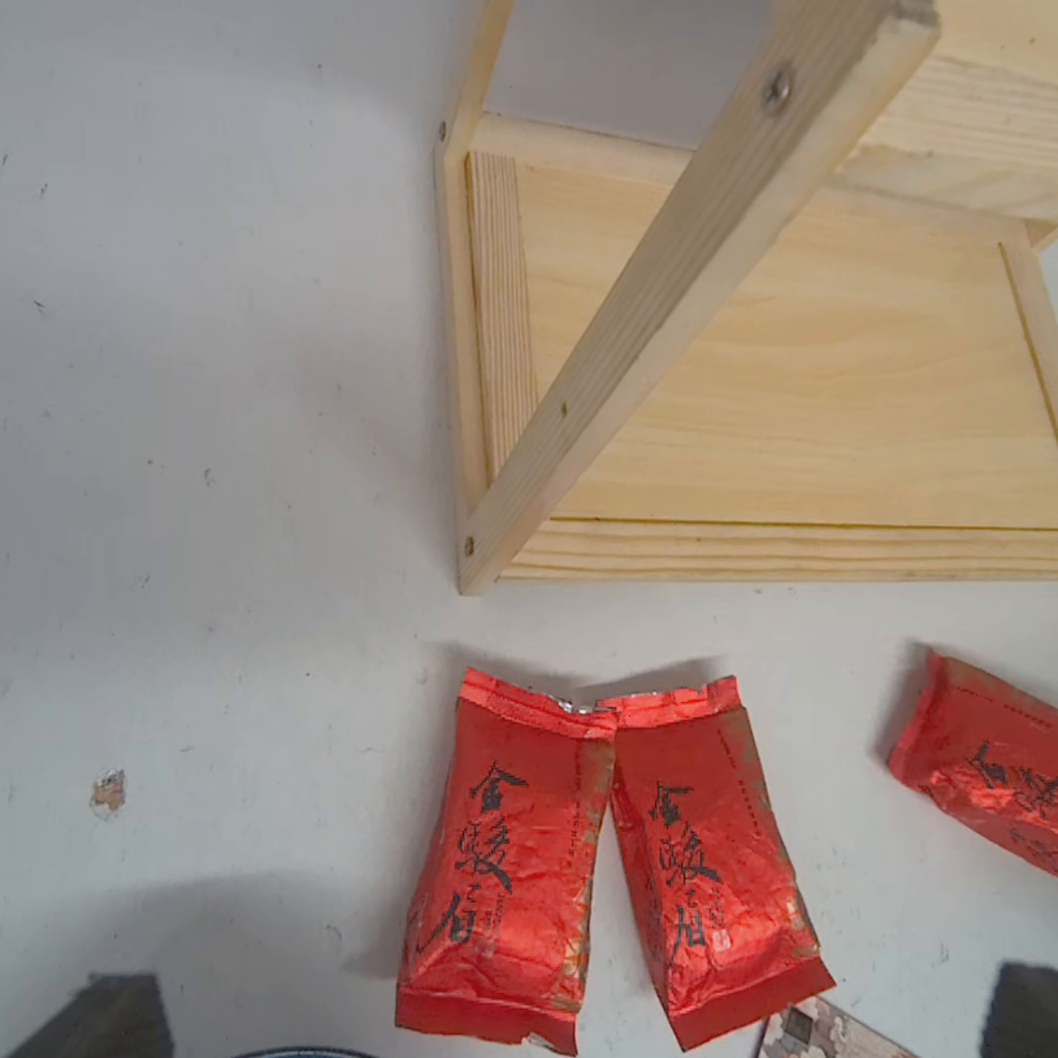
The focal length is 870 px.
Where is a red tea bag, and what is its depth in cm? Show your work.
Position in the image: (733, 949)
Edge pixels: (628, 882), (778, 833)
Span in pixels = √((778 - 628)² + (882 - 833)²) = 158 px
Physical span ≈ 5.2 cm
Distance = focal length × physical span / span in pixels = 870 × 5.2 / 158 = 28.6 cm
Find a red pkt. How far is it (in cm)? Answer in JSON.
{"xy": [1027, 776], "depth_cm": 32.4}
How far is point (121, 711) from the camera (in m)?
0.265
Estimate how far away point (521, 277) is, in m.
0.347
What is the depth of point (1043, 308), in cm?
43.1
